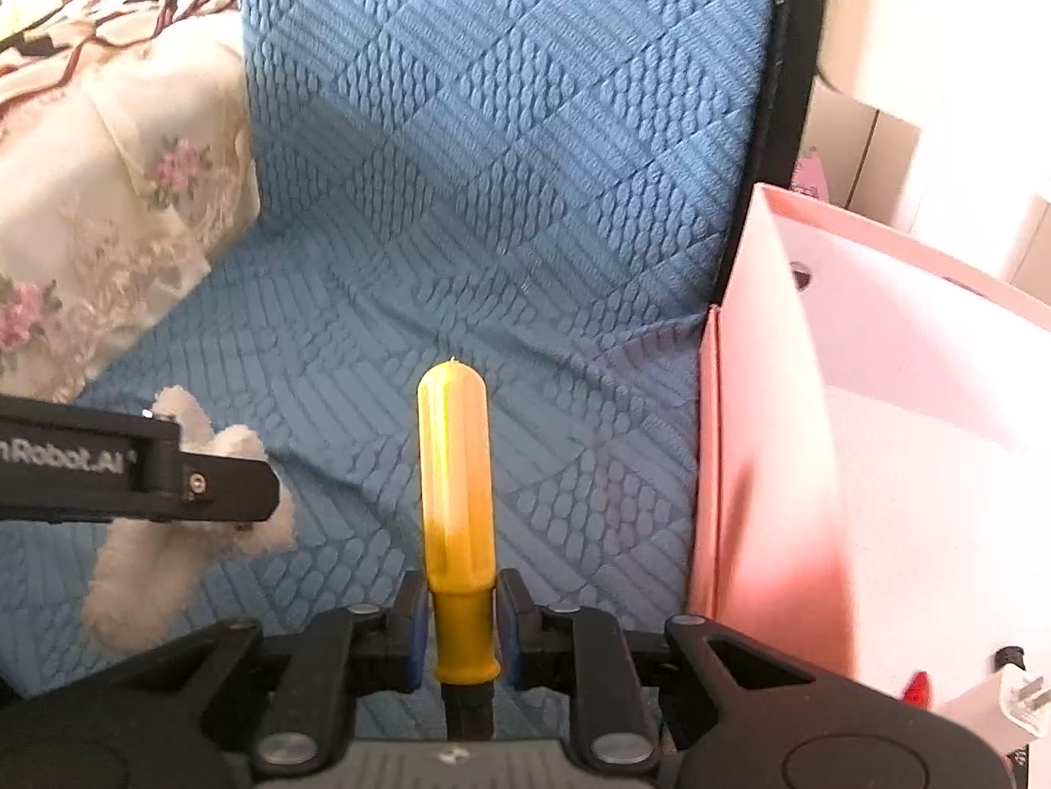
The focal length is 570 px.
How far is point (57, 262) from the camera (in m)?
0.264
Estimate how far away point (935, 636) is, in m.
0.194
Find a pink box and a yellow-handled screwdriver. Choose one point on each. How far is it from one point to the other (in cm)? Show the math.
Pink box: pixel (894, 465), depth ≈ 25.9 cm
Yellow-handled screwdriver: pixel (453, 496), depth ≈ 12.6 cm
Offset across the image ≈ 25.1 cm
Depth offset = 25.9 − 12.6 = 13.3 cm
Total distance = √(offset across the image² + depth offset²) = √(25.1² + 13.3²) = 28.4 cm
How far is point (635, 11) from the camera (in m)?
0.226
